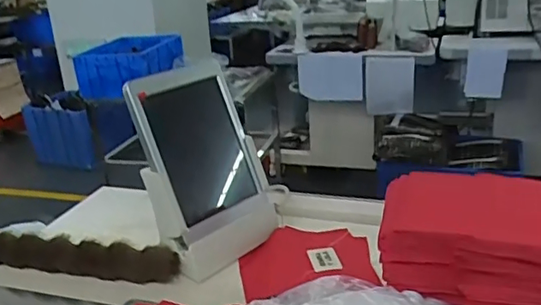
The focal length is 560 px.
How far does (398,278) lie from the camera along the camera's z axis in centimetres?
56.4

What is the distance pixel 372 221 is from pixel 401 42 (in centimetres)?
183.6

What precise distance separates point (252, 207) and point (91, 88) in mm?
1836

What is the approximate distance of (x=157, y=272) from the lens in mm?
664

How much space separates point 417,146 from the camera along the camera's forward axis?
93.13 inches

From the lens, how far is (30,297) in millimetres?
648

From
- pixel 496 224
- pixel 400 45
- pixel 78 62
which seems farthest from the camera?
pixel 400 45

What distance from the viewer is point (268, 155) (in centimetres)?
271.0

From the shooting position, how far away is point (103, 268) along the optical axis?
67.7 centimetres

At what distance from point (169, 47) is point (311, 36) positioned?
0.629m

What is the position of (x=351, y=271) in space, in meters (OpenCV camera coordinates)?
(0.098, 0.144, 0.680)

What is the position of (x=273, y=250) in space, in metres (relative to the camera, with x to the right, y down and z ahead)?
(0.004, 0.124, 0.706)

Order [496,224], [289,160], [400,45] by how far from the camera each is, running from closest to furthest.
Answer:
[496,224] < [400,45] < [289,160]

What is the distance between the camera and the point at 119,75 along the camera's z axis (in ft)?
7.288

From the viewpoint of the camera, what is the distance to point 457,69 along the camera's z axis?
8.924ft

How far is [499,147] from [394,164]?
24.81 inches

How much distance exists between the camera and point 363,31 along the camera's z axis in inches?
91.71

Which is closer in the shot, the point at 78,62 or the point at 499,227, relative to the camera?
the point at 499,227

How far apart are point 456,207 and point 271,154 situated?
2069 millimetres

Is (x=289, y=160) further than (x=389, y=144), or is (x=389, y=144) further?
(x=289, y=160)

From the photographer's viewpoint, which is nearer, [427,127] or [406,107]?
[427,127]

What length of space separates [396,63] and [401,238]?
1.930m

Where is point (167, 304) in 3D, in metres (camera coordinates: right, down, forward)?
(-0.111, 0.163, 0.601)
